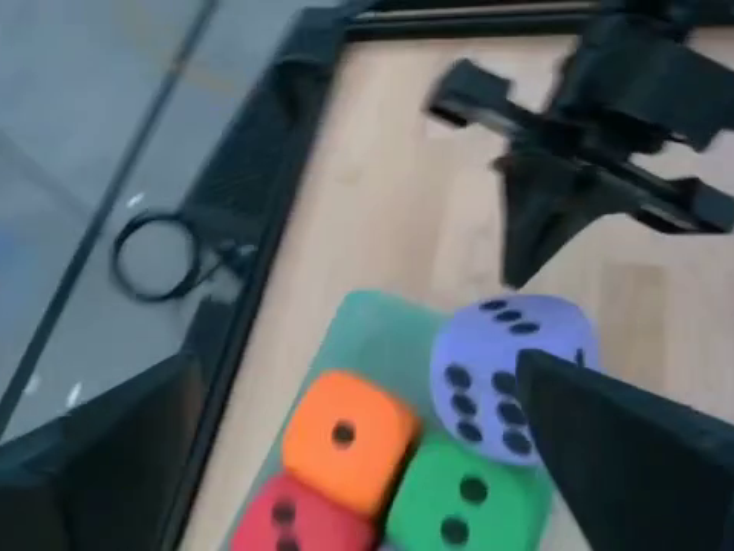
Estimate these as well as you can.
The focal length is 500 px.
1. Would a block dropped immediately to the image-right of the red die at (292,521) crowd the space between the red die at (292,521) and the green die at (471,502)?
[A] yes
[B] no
[A] yes
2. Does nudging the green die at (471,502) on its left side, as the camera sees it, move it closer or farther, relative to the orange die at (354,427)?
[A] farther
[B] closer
[A] farther
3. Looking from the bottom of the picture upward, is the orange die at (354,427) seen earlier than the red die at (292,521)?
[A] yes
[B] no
[B] no
